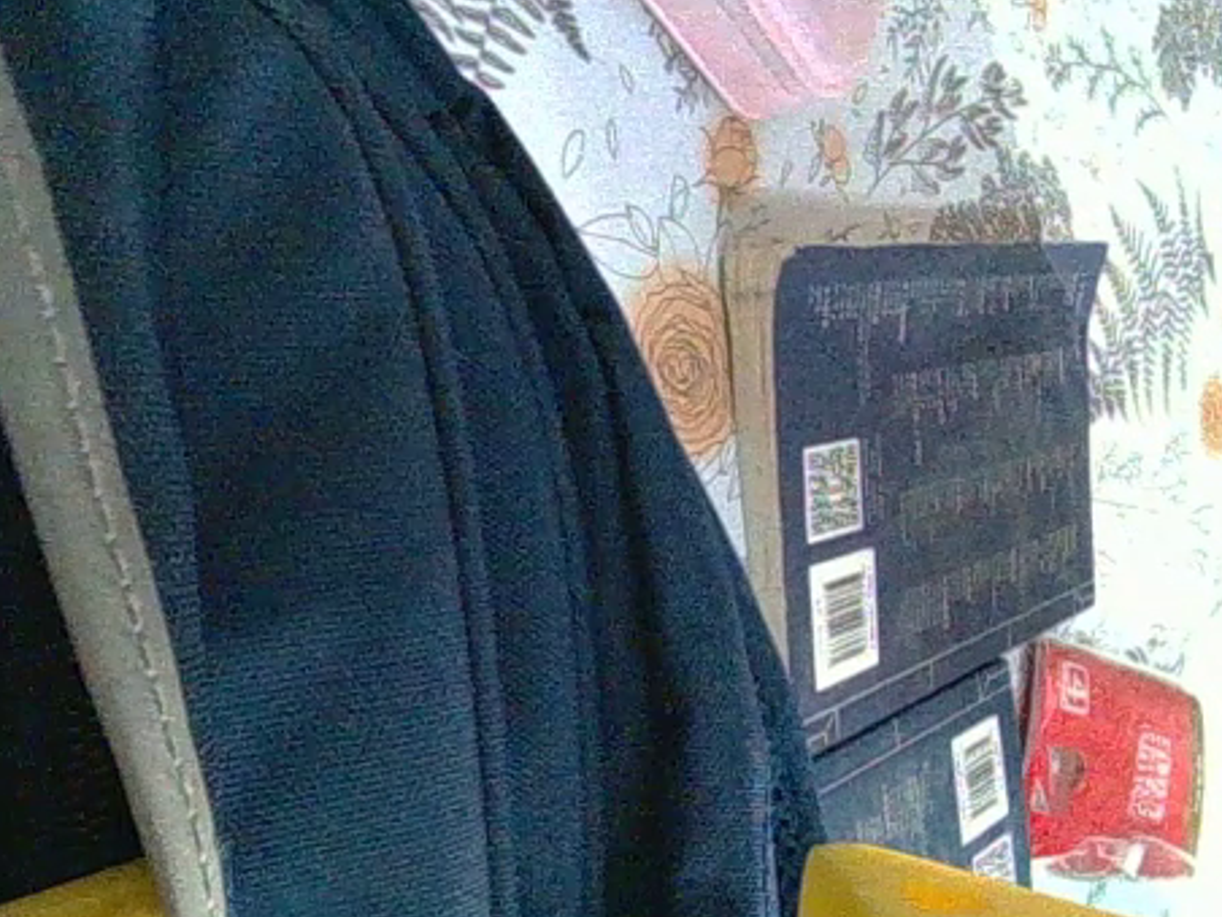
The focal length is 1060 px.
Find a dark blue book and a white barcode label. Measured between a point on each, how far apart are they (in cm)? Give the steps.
Dark blue book: at (931, 385), depth ≈ 30.0 cm
White barcode label: at (842, 582), depth ≈ 27.8 cm
Difference across the image ≈ 6.4 cm
Depth difference = 30.0 - 27.8 = 2.2 cm
Straight-line distance = √(difference across the image² + depth difference²) = √(6.4² + 2.2²) = 6.8 cm
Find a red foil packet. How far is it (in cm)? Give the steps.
Location: (1117, 737)
Edge pixels: (1113, 661), (1113, 875)
Apparent size = 875 - 661 = 214 px
Real size ≈ 8.0 cm
Distance = focal length · real size / apparent size = 1060 · 8.0 / 214 = 39.6 cm
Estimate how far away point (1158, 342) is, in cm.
44.0
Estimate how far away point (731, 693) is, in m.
0.15
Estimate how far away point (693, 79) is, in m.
0.25
